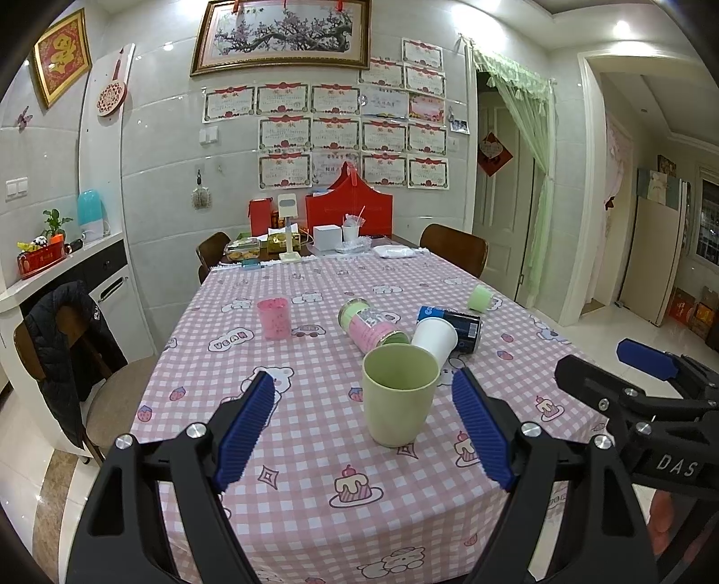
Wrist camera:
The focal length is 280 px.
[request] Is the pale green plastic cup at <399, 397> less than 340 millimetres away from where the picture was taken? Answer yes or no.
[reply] Yes.
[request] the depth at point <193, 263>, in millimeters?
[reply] Roughly 1302 millimetres.
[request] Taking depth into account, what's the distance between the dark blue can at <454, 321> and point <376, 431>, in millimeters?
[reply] Roughly 241 millimetres.
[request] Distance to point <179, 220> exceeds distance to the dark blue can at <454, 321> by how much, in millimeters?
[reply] Roughly 745 millimetres.
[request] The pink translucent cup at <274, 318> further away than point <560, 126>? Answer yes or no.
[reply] No.
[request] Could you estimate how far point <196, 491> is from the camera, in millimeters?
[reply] Roughly 47 millimetres.
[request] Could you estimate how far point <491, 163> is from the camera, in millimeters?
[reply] Roughly 2114 millimetres.
